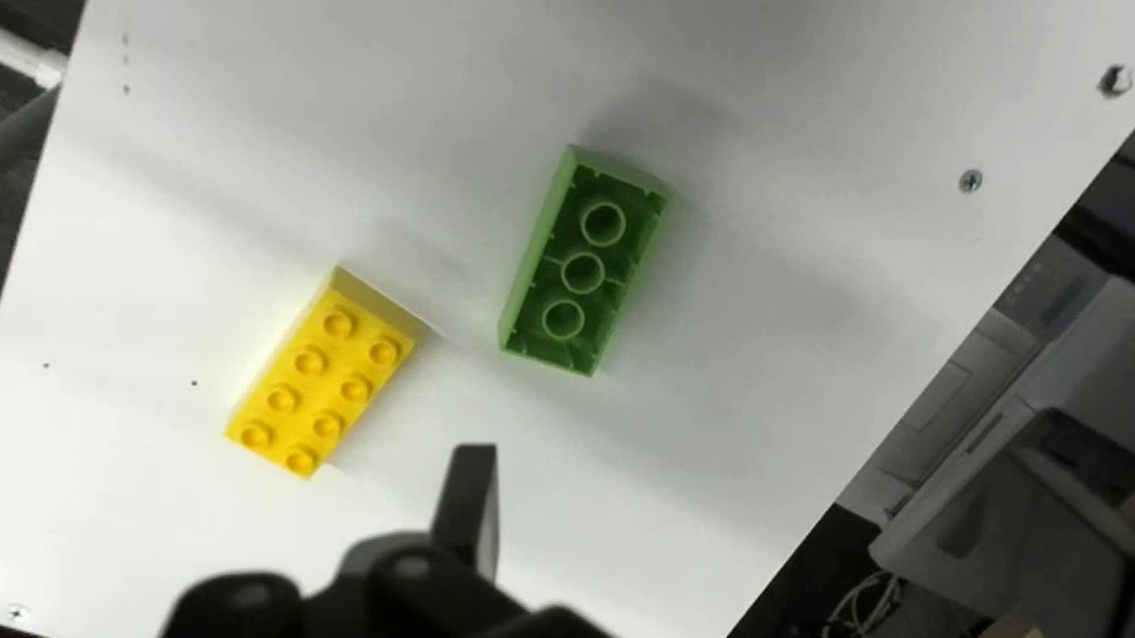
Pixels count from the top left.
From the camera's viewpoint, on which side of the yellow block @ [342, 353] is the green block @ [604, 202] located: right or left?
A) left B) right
B
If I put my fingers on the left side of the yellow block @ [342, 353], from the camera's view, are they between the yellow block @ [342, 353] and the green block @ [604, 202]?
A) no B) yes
A
